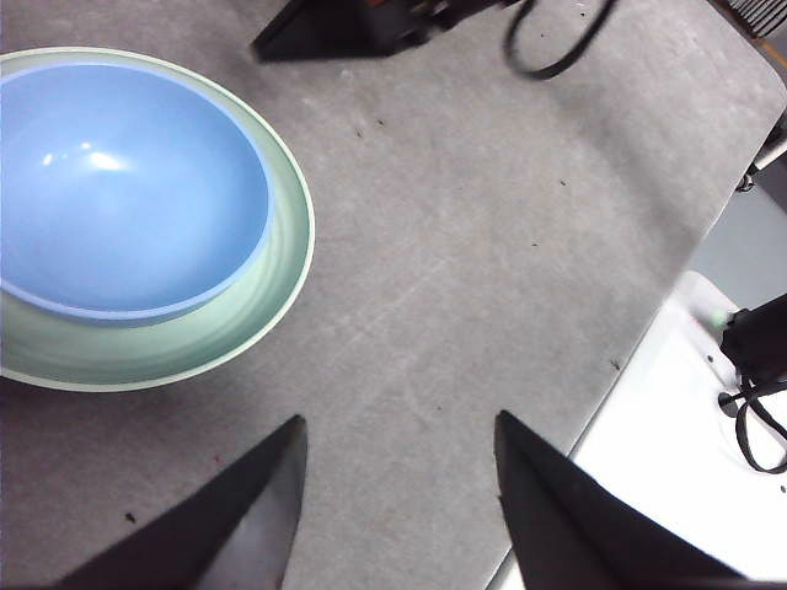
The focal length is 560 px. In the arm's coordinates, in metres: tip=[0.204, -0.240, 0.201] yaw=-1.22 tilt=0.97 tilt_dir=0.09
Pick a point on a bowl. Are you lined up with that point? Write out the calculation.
Bowl: pixel (124, 186)
Going straight down, the gripper lands at: (272, 547)
Error right in the picture ≈ -0.103 m
Error up in the picture ≈ 0.166 m
Picture right, in the arm's axes = (cos(yaw), sin(yaw)) = (cos(-1.22), sin(-1.22)) = (0.344, -0.939)
Picture up, in the arm's axes = (-sin(yaw), cos(yaw)) = (0.939, 0.344)
Move = error right × picture right + error up × picture up = -0.103 × (0.344, -0.939) + 0.166 × (0.939, 0.344) = (0.120, 0.154) m
Target = tip + move = (0.204, -0.240) + (0.120, 0.154) = (0.324, -0.086) m
Distance to move = √(0.120² + 0.154²) = 0.195 m
Lined up (within 0.02 m)? 0.195 ≥ 0.02, so no
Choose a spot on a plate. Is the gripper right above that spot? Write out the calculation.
Plate: pixel (247, 332)
Going straight down, the gripper lands at: (272, 547)
Error right in the picture ≈ -0.030 m
Error up in the picture ≈ 0.088 m
Picture right, in the arm's axes = (cos(yaw), sin(yaw)) = (cos(-1.22), sin(-1.22)) = (0.344, -0.939)
Picture up, in the arm's axes = (-sin(yaw), cos(yaw)) = (0.939, 0.344)
Move = error right × picture right + error up × picture up = -0.030 × (0.344, -0.939) + 0.088 × (0.939, 0.344) = (0.072, 0.058) m
Target = tip + move = (0.204, -0.240) + (0.072, 0.058) = (0.276, -0.182) m
Distance to move = √(0.072² + 0.058²) = 0.092 m
Lined up (within 0.02 m)? 0.092 ≥ 0.02, so no
